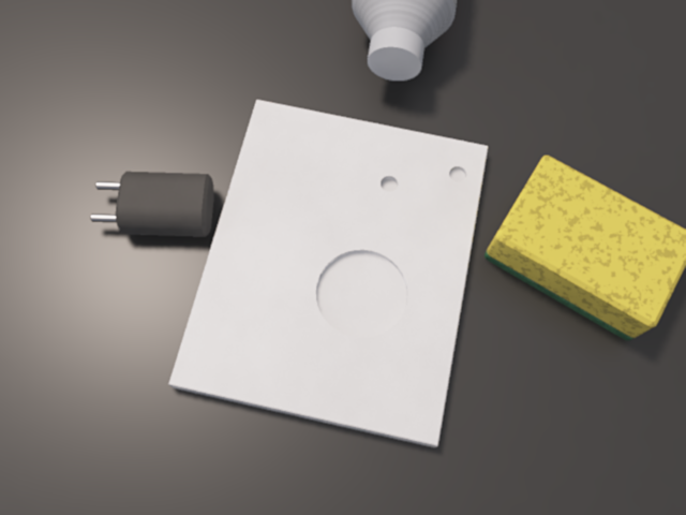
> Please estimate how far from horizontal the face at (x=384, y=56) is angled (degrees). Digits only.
90
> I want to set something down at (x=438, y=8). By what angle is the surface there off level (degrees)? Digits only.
61
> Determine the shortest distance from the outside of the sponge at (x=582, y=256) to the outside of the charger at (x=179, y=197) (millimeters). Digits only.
149
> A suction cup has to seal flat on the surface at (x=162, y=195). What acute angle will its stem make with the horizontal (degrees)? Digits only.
90
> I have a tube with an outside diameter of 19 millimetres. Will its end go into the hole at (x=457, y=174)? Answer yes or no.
no
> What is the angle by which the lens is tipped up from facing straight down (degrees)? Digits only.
20
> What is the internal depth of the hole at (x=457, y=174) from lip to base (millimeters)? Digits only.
3
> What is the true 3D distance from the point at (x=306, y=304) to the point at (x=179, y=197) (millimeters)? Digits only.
86
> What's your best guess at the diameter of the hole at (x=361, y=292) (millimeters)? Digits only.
48
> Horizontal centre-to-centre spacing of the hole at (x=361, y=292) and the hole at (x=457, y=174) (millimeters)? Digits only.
87
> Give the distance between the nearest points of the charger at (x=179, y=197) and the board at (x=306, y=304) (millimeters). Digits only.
4
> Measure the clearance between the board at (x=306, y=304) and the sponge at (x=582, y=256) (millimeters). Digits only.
9
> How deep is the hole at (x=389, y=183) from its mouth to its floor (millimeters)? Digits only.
5
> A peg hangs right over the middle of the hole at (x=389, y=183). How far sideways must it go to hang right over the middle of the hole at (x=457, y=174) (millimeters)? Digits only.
39
